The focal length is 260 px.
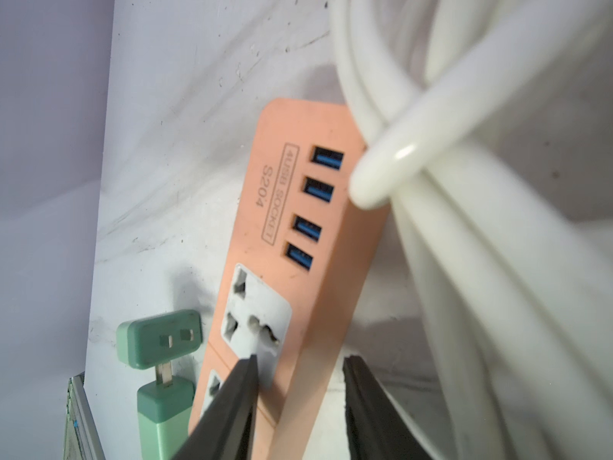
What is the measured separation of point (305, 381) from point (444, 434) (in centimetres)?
4.8

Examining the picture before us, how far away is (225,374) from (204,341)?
3.29 inches

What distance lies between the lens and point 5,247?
36.0cm

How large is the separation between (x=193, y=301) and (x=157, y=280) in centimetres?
6.3

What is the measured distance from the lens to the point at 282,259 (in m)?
0.090

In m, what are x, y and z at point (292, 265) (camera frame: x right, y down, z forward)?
(-0.005, 0.011, 0.087)

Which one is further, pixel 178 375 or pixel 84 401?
pixel 84 401

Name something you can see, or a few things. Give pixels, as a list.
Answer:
- cords [491,238]

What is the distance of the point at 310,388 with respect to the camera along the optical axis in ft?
0.327

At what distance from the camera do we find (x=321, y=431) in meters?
0.118

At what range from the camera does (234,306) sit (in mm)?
107

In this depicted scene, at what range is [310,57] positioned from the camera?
12.1cm

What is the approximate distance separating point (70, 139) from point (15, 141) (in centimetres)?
6.0

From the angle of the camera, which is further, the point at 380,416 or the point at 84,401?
the point at 84,401

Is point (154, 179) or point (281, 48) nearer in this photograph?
point (281, 48)

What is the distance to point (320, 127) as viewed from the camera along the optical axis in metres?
0.081

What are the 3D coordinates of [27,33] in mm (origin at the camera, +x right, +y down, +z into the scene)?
(-374, -245, 327)

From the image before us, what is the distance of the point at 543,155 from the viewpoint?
0.073 m
